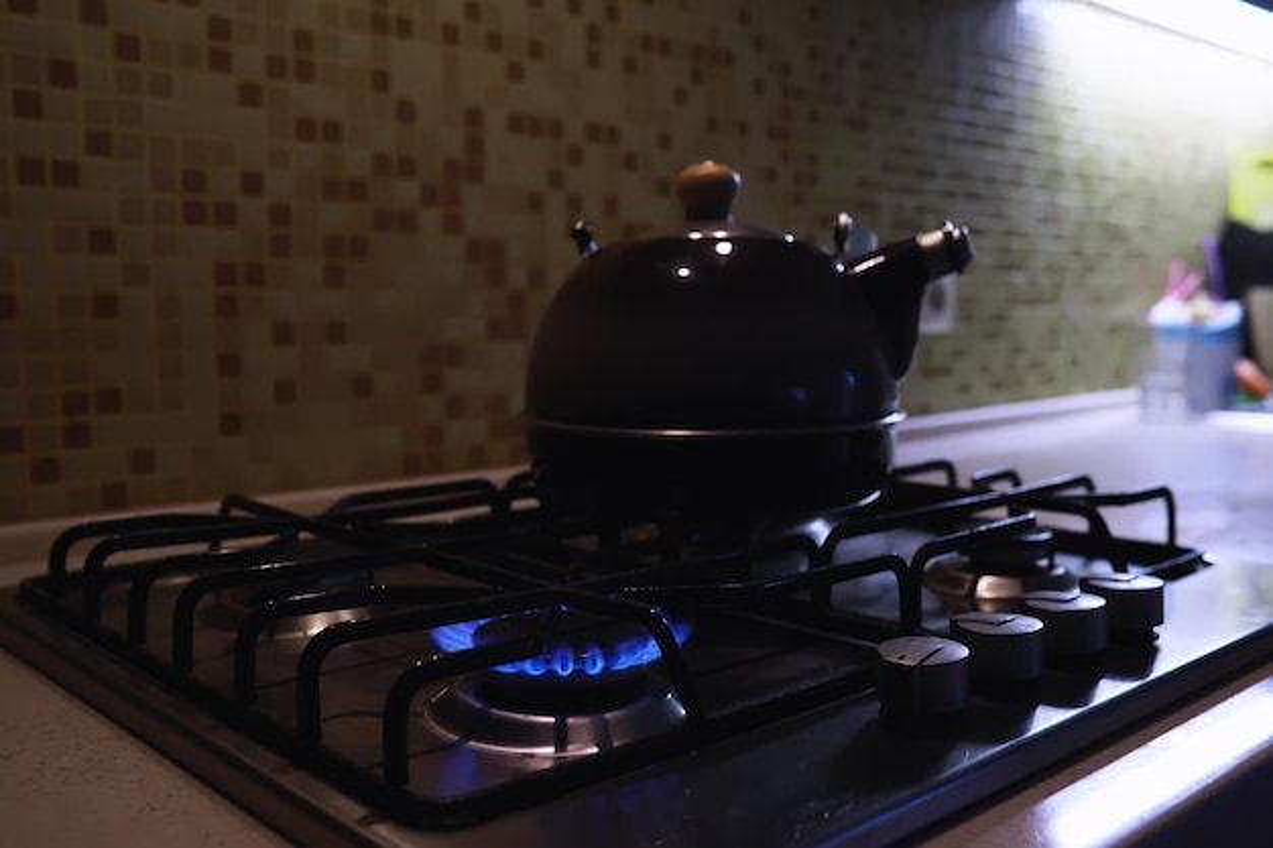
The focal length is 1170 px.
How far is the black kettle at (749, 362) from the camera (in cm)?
67.8
